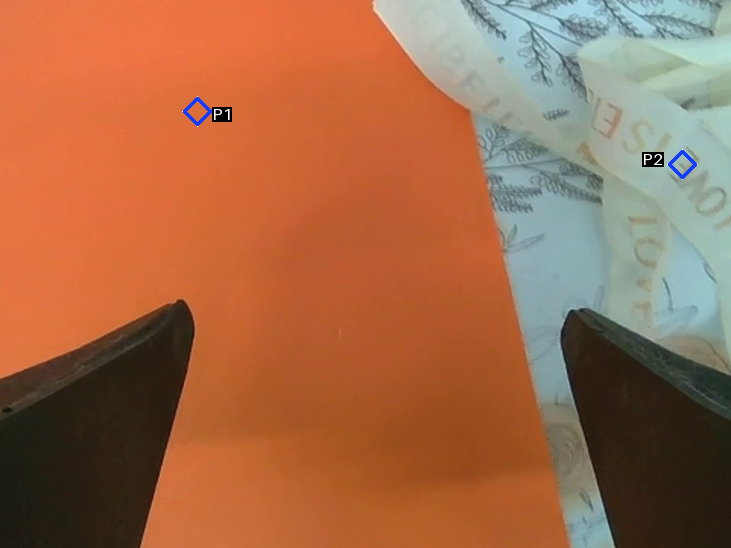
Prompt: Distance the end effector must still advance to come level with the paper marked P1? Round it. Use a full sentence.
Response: Measured along the approach axis, the fingertips are short of the paper marked P1 by 0.09 m.

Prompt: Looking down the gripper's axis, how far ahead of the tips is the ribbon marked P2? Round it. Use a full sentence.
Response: To be level with the ribbon marked P2, the gripper must still advance 0.05 m.

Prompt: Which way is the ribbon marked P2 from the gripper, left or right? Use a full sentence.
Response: Relative to the gripper, the ribbon marked P2 is on the right.

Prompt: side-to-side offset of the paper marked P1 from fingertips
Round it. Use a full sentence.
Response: The side-to-side move that centers the gripper on the paper marked P1 is 0.06 m left.

